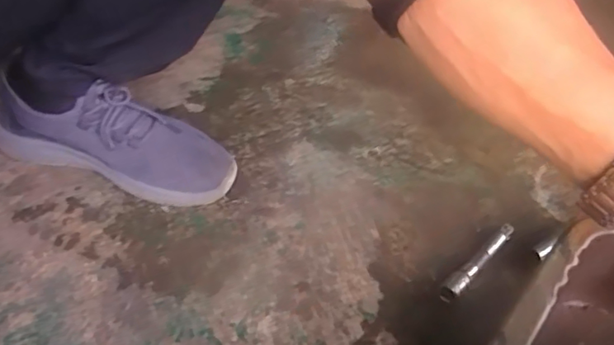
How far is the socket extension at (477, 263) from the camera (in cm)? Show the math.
Edge pixels: (440, 298), (512, 226)
Actual size ≈ 10.3 cm
Size in the image = √((512 - 440)² + (298 - 226)²) = 102 px
Focal length ≈ 540 px
Depth = focal length × actual size / size in the image = 540 × 10.3 / 102 = 54.5 cm
